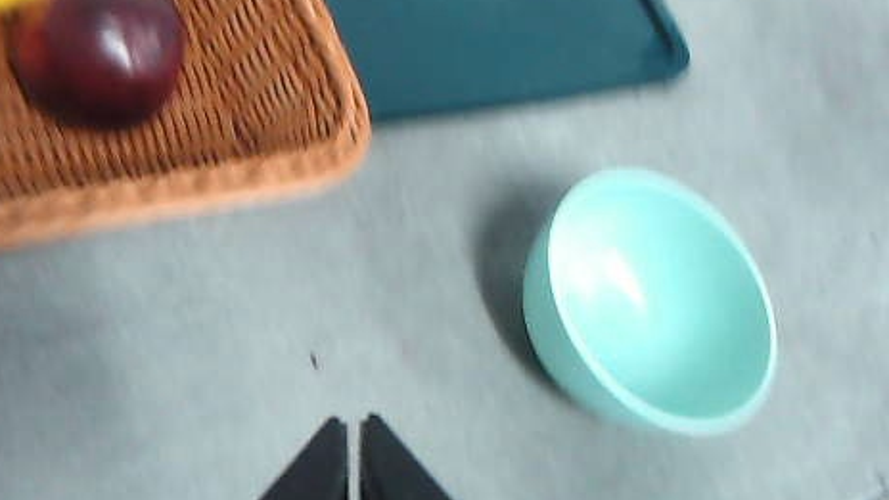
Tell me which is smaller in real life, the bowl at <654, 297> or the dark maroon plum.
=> dark maroon plum
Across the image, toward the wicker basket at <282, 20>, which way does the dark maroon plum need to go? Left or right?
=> right
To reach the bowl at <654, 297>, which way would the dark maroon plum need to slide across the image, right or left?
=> right
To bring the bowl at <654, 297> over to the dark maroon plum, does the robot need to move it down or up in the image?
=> up
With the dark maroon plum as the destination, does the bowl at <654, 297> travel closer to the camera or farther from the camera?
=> closer
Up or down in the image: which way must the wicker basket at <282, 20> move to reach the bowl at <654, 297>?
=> down
